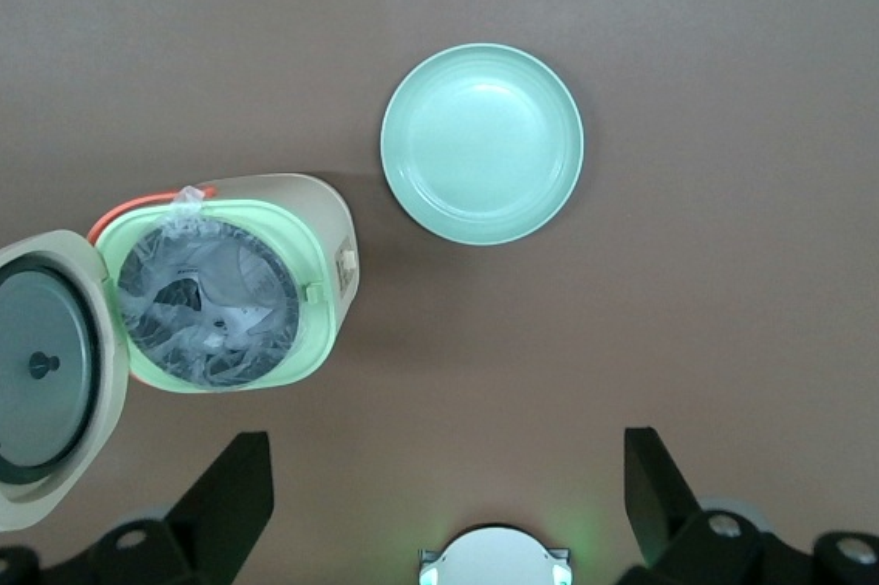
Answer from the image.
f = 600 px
width (the plate) (centimeters) ... 19.8
